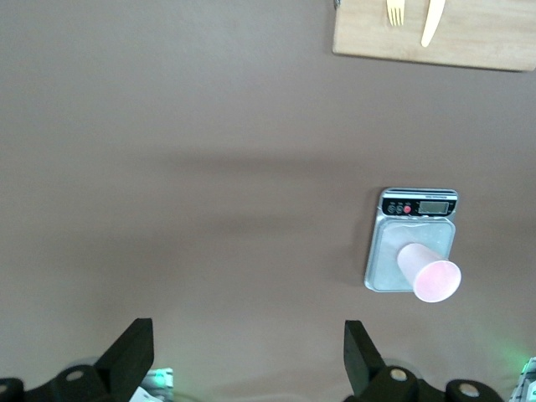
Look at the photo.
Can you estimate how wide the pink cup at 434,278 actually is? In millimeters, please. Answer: 71 mm
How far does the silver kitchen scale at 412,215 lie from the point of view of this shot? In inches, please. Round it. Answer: 22 in
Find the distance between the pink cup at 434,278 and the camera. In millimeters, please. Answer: 499 mm
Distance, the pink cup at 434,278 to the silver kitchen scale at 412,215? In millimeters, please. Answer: 119 mm
